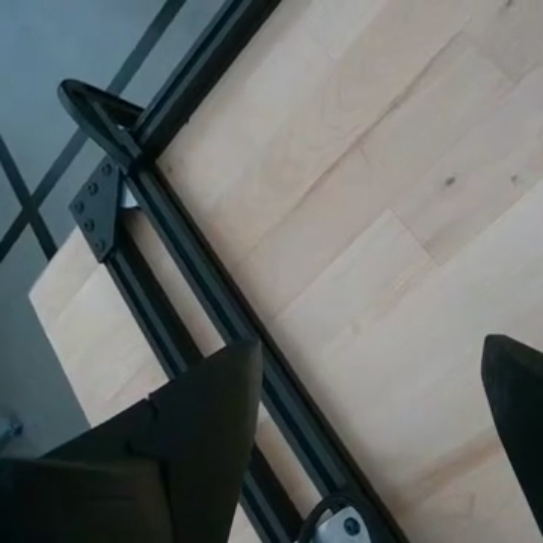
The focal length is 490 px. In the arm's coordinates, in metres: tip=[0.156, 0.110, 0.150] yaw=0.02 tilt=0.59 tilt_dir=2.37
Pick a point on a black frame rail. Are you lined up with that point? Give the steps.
Black frame rail: at (134, 130)
Spot straight below the gripper: (484, 327)
Offset right in the image ~ -0.245 m
Offset up in the image ~ 0.142 m
Image right, in the arm's axes = (cos(yaw), sin(yaw)) = (cos(0.02), sin(0.02)) = (1.000, 0.020)
Image up, in the arm's axes = (-sin(yaw), cos(yaw)) = (-0.020, 1.000)
Move = offset right * image right + offset up * image up = -0.245 * (1.000, 0.020) + 0.142 * (-0.020, 1.000) = (-0.248, 0.137) m
New position = tip + move = (0.156, 0.110) + (-0.248, 0.137) = (-0.092, 0.247) m
Length of the move = sqrt((-0.248)**2 + 0.137**2) = 0.283 m
Lined up (within 0.02 m)? 0.283 >= 0.02, so no
